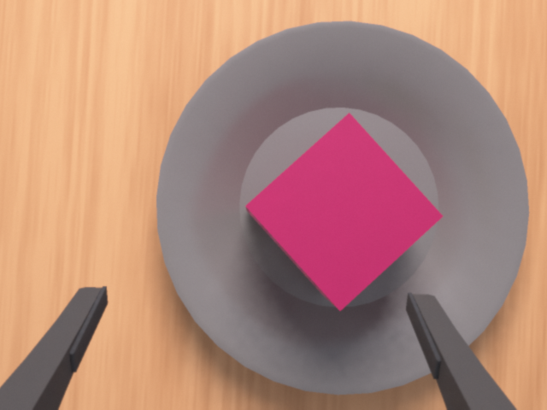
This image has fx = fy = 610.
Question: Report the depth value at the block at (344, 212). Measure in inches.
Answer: It's 9.1 in away.

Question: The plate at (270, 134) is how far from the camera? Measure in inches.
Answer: The camera is 11.2 in from the plate at (270, 134).

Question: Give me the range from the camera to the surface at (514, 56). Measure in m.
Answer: Somewhere near 0.295 m.

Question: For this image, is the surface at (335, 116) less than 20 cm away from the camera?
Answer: nope

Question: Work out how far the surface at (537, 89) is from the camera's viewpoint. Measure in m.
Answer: 0.295 m from the camera.

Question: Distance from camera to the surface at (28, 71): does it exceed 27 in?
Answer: nope

